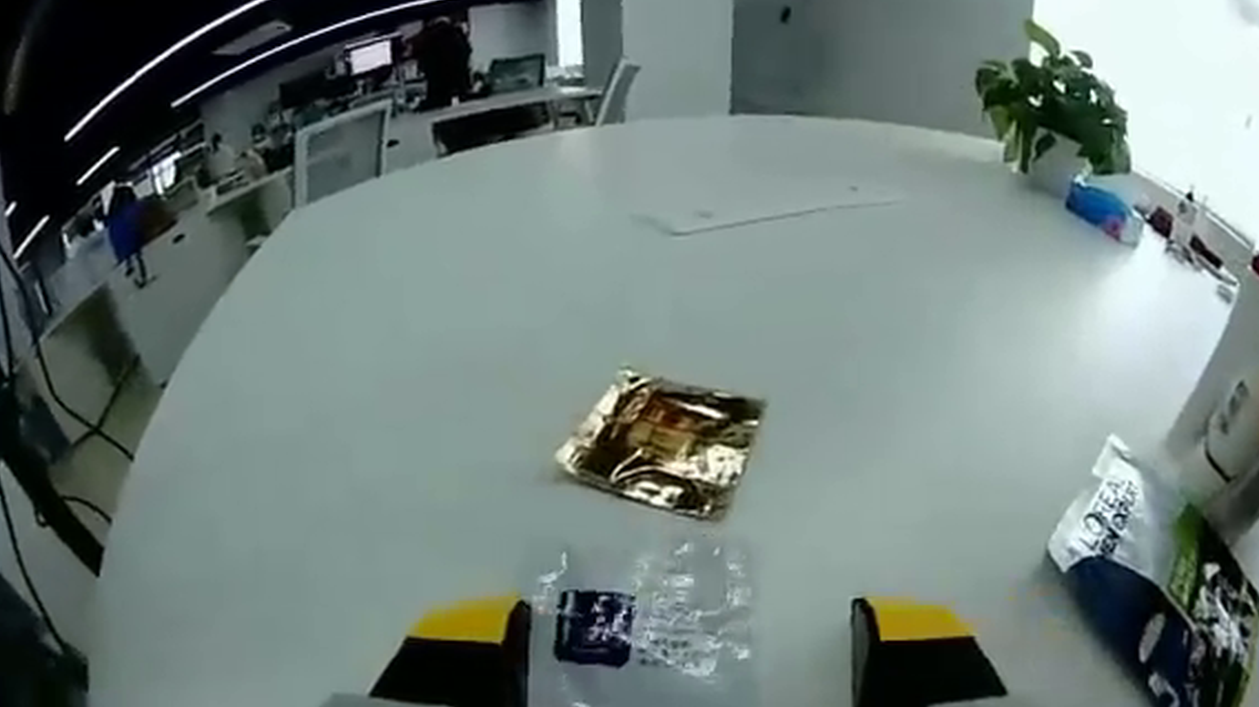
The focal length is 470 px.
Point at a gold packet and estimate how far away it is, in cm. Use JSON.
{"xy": [663, 446], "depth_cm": 17.3}
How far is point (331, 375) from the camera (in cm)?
21.0
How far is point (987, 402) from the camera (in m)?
0.19
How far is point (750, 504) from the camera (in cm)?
15.3
